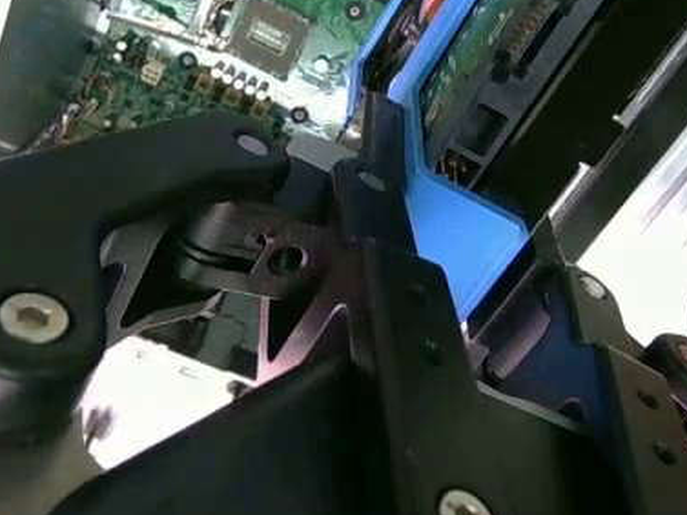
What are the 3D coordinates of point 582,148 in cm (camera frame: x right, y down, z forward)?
(4.5, -2.1, 13.3)

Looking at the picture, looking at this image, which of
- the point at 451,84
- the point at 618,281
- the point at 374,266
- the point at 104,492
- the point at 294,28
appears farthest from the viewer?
the point at 618,281

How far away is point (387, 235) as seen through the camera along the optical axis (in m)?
0.106

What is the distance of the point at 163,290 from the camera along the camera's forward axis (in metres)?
0.104

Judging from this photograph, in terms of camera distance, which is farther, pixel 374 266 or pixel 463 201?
pixel 463 201

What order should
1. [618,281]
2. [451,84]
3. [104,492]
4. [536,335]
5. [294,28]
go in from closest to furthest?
[104,492] → [536,335] → [451,84] → [294,28] → [618,281]

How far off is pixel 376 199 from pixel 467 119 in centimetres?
3.0

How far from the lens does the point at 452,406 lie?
76 millimetres

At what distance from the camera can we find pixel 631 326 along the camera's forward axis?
0.555 meters

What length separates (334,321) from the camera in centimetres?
9.5

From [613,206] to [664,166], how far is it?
21.1 centimetres

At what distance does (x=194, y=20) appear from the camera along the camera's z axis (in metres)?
0.419

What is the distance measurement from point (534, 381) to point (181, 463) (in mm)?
67

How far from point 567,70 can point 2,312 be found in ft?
0.326

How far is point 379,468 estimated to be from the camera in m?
0.068

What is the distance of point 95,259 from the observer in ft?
0.257

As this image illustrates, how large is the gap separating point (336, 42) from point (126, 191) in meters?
0.359

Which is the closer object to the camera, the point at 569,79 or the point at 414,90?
the point at 569,79

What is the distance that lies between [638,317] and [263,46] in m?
0.349

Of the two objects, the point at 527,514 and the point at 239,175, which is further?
the point at 239,175

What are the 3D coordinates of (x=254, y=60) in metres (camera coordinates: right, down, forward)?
(-0.053, -0.119, 0.433)

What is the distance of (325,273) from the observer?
0.366ft

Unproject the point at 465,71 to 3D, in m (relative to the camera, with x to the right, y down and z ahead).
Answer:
(0.024, -0.036, 0.138)
